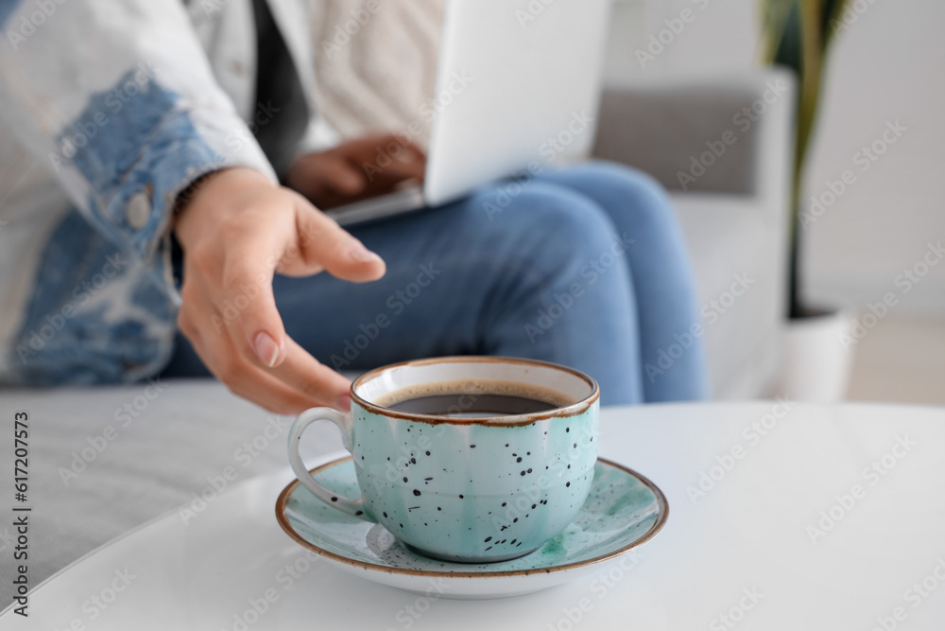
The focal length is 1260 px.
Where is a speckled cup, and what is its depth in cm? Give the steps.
Position in the image: (465, 459)
Edges: (289, 459), (595, 459)
Size in pixels = 595 - 289 = 306 px
Physical size ≈ 12.4 cm
Depth = focal length · physical size / size in pixels = 1260 · 12.4 / 306 = 51.1 cm
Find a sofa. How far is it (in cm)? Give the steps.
Position in the image: (721, 203)
Edges: (690, 78), (766, 394)
Size in pixels = √((766 - 690)² + (394 - 78)²) = 325 px
Physical size ≈ 42.8 cm
Depth = focal length · physical size / size in pixels = 1260 · 42.8 / 325 = 165.9 cm
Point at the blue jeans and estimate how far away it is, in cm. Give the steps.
Position in the image: (516, 287)
Edges: (180, 336), (690, 275)
Size in pixels = √((690 - 180)² + (336 - 275)²) = 514 px
Physical size ≈ 35.6 cm
Depth = focal length · physical size / size in pixels = 1260 · 35.6 / 514 = 87.3 cm
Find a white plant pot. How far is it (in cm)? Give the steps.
Position in the image: (817, 358)
Edges: (802, 400), (834, 310)
Size in pixels = √((834 - 802)² + (400 - 310)²) = 96 px
Physical size ≈ 12.9 cm
Depth = focal length · physical size / size in pixels = 1260 · 12.9 / 96 = 169.3 cm
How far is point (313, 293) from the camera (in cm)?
86.9
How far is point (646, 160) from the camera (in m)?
1.75
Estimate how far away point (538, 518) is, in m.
0.51
